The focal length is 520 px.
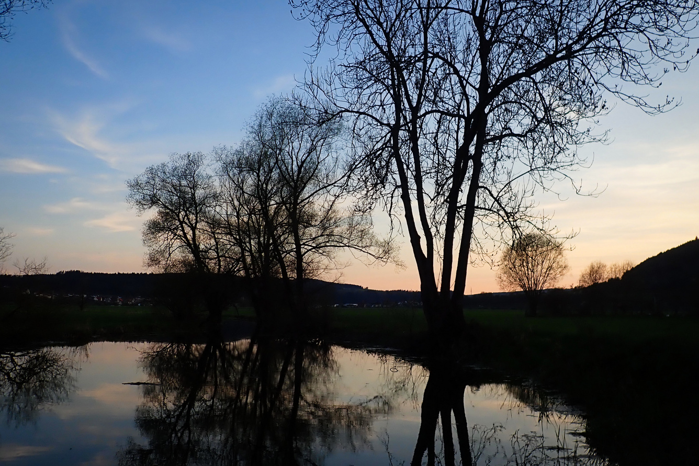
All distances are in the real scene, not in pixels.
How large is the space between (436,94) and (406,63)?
1404 mm

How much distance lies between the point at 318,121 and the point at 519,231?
691 cm

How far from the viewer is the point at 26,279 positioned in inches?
781

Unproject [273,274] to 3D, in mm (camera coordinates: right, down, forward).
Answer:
(-4830, 2633, 33273)

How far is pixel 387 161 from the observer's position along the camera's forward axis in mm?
15627

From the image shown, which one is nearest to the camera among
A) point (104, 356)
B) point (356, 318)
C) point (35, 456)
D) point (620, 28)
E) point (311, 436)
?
point (35, 456)

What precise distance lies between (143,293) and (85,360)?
1876 cm

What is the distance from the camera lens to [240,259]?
34.5m

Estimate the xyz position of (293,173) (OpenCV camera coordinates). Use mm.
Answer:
(-3398, -3591, 31443)

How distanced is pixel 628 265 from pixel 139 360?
6325cm

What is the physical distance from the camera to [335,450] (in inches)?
269

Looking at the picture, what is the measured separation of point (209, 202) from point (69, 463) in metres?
33.0

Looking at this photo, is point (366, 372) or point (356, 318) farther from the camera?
point (356, 318)

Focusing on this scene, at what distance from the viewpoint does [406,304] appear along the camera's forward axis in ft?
107

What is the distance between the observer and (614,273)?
64485mm

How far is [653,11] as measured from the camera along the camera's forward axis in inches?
484

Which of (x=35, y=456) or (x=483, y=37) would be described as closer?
(x=35, y=456)

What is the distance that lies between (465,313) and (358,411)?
36504 millimetres

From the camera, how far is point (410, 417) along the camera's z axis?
8.94 meters

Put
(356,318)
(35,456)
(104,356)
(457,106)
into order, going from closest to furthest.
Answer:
(35,456) < (457,106) < (104,356) < (356,318)

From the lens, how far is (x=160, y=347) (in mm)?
22827

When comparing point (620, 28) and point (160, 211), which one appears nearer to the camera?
point (620, 28)

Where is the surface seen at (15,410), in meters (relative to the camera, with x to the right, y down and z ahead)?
(-5.78, 3.07, 8.97)
